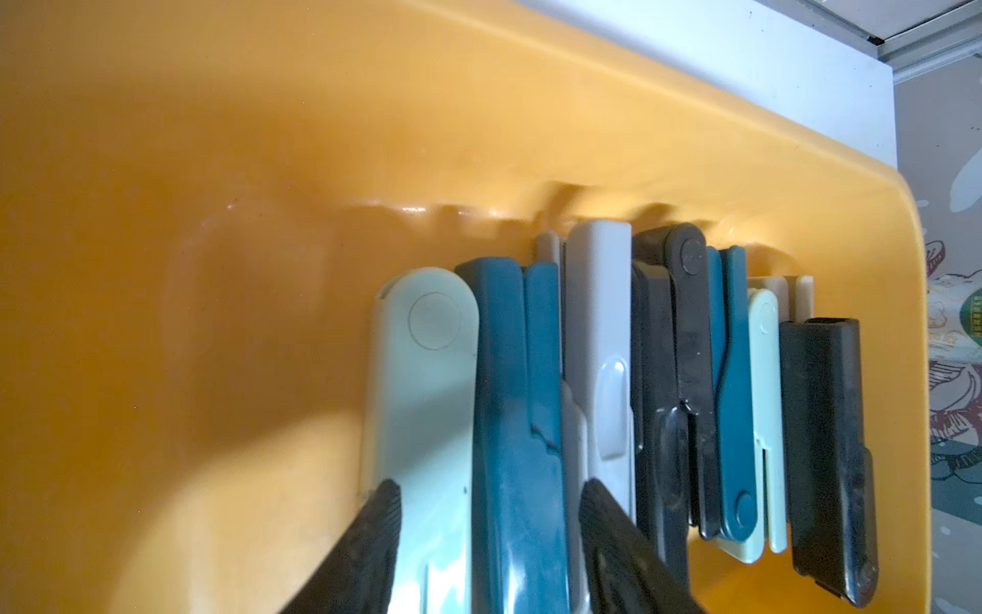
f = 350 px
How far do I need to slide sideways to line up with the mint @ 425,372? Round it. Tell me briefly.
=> Roughly 0.02 metres to the left for the mint.
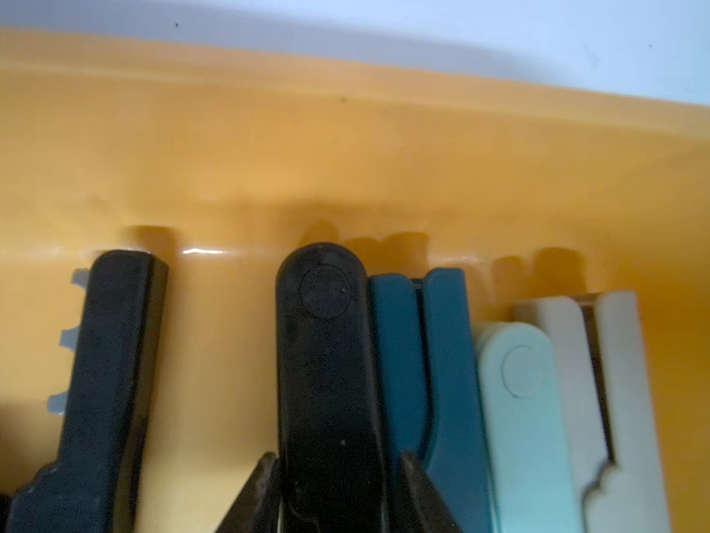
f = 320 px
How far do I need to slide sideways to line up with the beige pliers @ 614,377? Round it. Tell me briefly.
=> Roughly 0.10 metres to the right for the beige pliers @ 614,377.
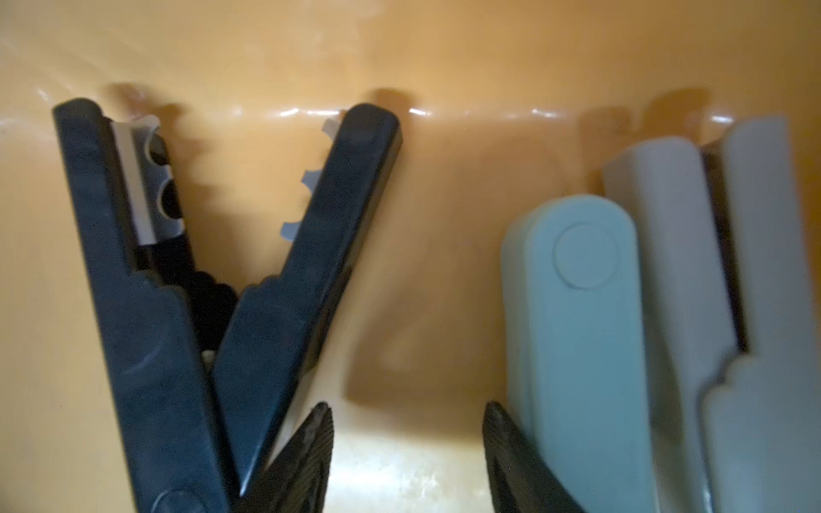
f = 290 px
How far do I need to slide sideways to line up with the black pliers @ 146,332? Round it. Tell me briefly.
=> Roughly 0.08 metres to the left for the black pliers @ 146,332.
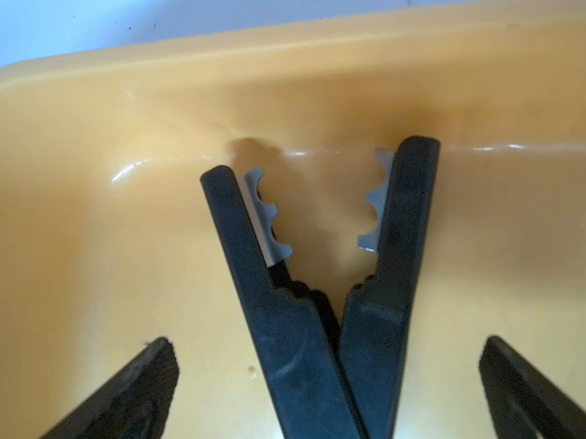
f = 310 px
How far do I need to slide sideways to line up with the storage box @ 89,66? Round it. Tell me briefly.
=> Roughly 0.08 metres to the left for the storage box @ 89,66.
